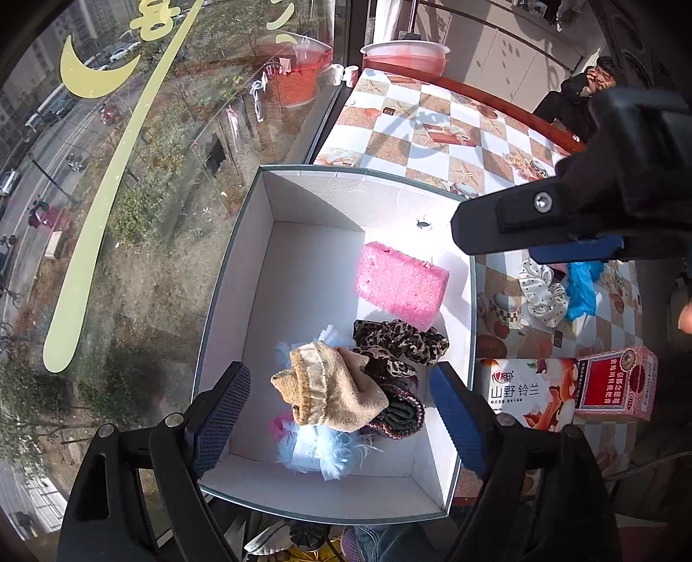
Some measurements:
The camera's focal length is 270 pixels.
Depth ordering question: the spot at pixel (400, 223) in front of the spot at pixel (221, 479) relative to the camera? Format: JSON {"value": false}
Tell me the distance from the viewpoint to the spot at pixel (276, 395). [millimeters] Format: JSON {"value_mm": 253}
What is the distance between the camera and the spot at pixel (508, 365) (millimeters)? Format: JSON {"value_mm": 211}
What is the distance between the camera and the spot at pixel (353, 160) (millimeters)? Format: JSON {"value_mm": 346}
